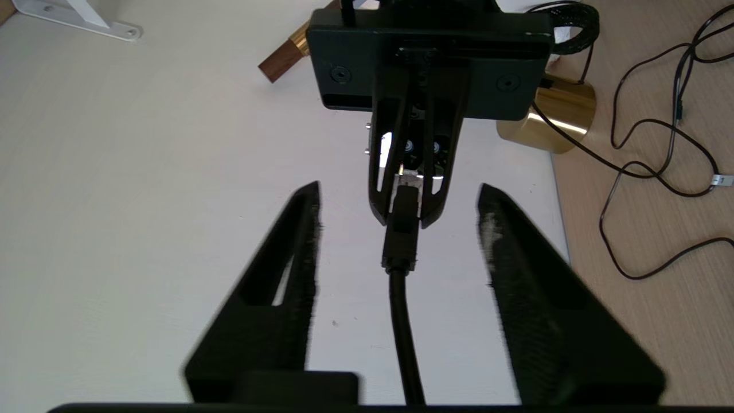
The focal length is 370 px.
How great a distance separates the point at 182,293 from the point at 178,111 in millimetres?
293

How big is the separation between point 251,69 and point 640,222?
621 millimetres

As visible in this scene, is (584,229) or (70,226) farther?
(584,229)

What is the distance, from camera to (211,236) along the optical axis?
0.475 metres

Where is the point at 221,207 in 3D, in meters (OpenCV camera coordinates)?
(-0.194, -0.004, 0.498)

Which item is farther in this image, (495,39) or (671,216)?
(671,216)

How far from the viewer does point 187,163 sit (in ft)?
1.718

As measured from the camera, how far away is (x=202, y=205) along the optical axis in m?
0.495

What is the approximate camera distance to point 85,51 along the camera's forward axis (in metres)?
0.598

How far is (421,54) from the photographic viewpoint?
0.575 ft

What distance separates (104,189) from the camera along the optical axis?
0.484 m

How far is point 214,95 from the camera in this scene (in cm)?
59.7

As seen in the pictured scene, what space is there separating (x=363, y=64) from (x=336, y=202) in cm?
35.4

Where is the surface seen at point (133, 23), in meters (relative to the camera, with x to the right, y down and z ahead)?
(-0.409, -0.329, 0.648)

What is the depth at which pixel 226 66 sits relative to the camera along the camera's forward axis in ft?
2.082

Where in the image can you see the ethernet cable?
[402, 304]

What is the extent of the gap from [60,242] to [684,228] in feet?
2.308

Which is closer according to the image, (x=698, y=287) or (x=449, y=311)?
(x=698, y=287)
